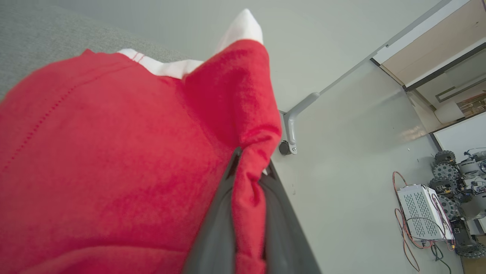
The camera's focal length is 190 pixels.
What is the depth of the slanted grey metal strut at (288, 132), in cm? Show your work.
Actual span ≈ 25.4 cm
Edge pixels: (281, 153), (301, 100)
Span in the image = √((301 - 281)² + (153 - 100)²) = 57 px
Depth = focal length · actual span / span in the image = 190 · 25.4 / 57 = 84.7 cm
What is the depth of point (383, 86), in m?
2.42
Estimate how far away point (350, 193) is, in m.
1.03
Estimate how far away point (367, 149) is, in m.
1.37
